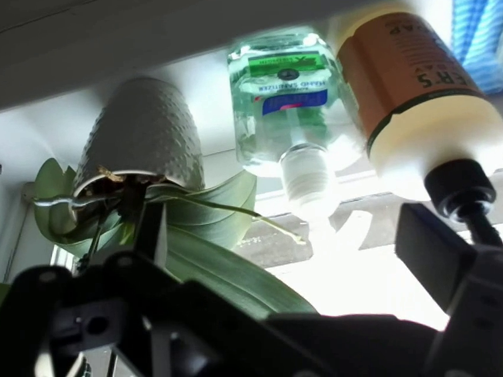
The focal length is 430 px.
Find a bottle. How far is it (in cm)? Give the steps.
Pixel: (299, 140)
Edges: (236, 140), (349, 113)
Size in the image = √((349 - 236)² + (140 - 113)²) = 116 px
Real size ≈ 6.5 cm
Distance from the camera = focal length · real size / size in the image = 430 · 6.5 / 116 = 24.1 cm
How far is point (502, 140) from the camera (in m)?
0.21
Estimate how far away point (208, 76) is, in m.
0.32
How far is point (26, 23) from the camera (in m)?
0.47
